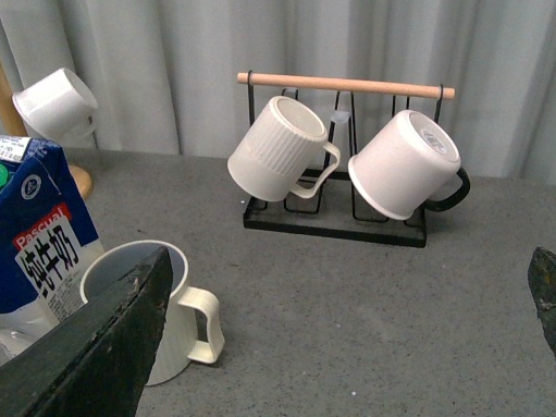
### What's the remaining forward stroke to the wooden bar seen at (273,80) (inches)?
16.3

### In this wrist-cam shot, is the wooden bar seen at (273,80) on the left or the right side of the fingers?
left

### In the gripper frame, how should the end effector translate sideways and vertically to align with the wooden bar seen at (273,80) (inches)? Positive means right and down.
-1.9, 4.1

